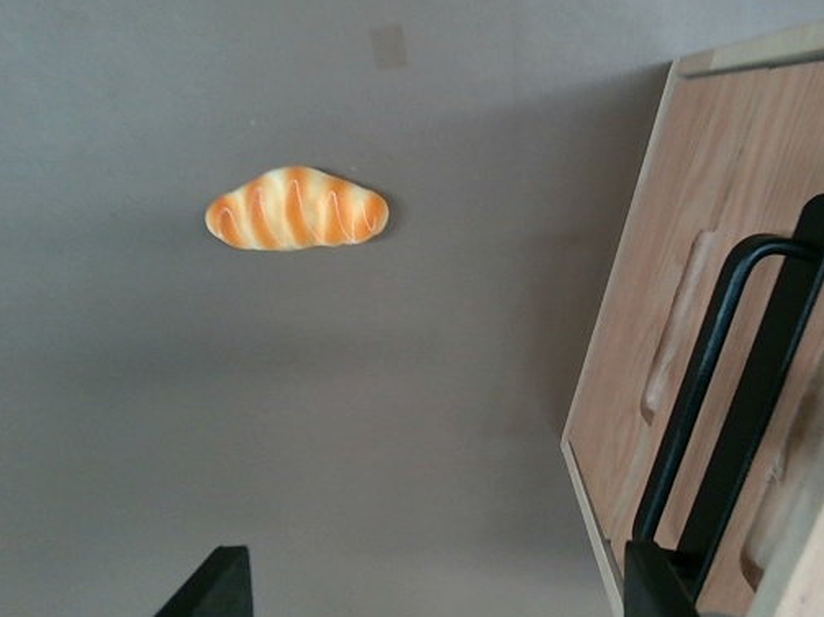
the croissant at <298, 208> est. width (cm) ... 6.1
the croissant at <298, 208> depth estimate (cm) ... 47.0
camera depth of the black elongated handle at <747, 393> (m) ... 0.294
